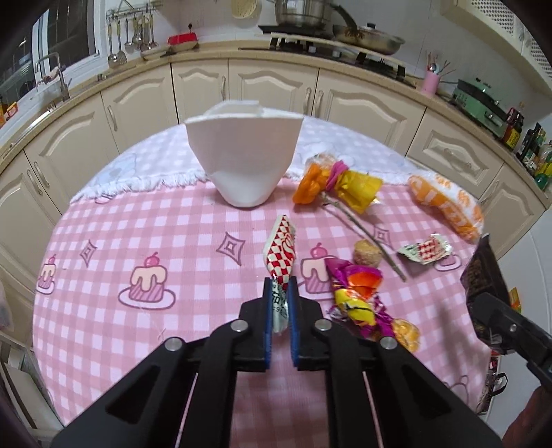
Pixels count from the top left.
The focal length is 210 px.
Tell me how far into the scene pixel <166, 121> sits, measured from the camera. 97.4cm
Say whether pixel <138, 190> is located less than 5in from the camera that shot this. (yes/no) no
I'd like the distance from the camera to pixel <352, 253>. 18.0cm
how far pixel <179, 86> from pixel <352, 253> 122.5cm
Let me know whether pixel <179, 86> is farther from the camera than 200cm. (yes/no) no
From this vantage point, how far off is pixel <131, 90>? 66.5cm
